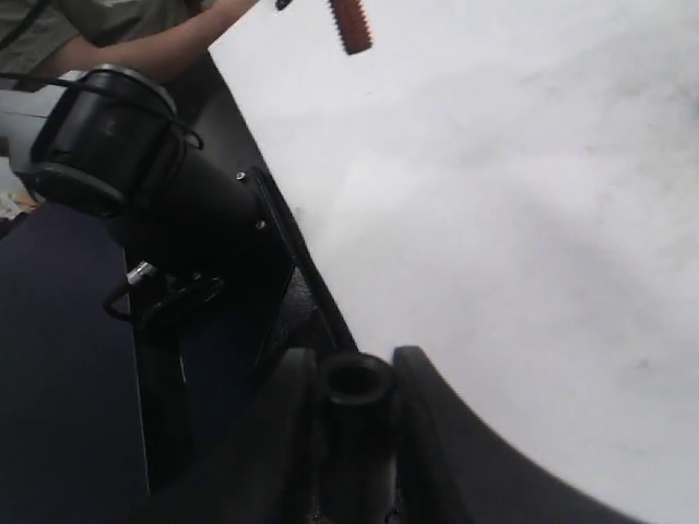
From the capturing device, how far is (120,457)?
1.363ft

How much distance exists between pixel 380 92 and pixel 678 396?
318mm

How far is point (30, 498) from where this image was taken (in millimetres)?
450

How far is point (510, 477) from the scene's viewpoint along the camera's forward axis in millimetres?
70

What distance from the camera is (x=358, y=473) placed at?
109 mm

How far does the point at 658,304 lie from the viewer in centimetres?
26.5

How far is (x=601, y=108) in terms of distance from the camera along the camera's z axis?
0.336 meters

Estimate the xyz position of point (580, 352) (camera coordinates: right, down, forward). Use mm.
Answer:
(116, 57, 273)

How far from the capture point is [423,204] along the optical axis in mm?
375

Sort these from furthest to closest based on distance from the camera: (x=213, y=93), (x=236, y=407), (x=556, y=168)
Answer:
(x=213, y=93) > (x=236, y=407) > (x=556, y=168)

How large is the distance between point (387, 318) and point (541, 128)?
0.160 metres

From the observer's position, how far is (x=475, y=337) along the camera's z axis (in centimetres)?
30.7

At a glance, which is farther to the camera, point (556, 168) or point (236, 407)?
point (236, 407)

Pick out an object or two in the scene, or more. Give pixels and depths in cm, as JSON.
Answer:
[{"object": "black sleeve", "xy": [355, 384], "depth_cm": 11.1}]

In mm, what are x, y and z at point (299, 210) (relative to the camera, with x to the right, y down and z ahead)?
(-42, -24, 442)

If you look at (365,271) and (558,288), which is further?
(365,271)

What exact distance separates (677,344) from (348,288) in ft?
0.645

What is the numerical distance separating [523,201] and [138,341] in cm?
34.3
